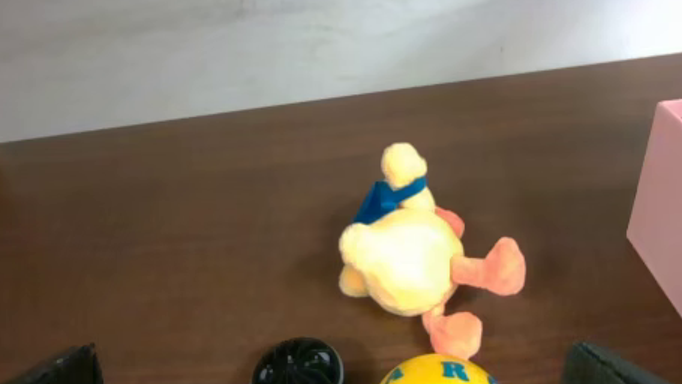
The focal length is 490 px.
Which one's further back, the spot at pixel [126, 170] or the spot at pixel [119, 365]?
spot at pixel [126, 170]

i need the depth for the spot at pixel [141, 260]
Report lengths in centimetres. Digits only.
40.8

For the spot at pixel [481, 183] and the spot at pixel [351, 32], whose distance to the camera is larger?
spot at pixel [351, 32]

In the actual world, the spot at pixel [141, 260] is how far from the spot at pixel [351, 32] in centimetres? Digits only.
35.1

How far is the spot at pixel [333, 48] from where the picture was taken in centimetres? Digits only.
59.2

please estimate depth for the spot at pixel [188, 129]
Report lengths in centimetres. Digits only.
61.6

